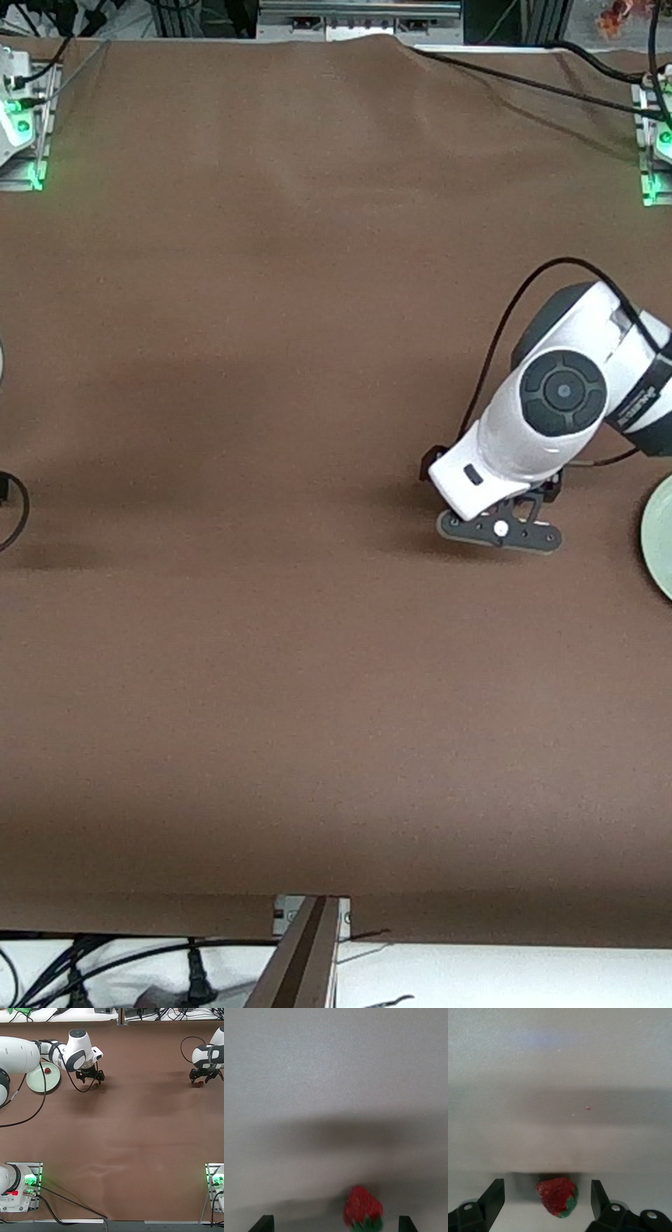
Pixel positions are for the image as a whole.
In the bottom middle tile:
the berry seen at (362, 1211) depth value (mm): 161
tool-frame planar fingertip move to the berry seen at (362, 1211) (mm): right: 20, up: 8
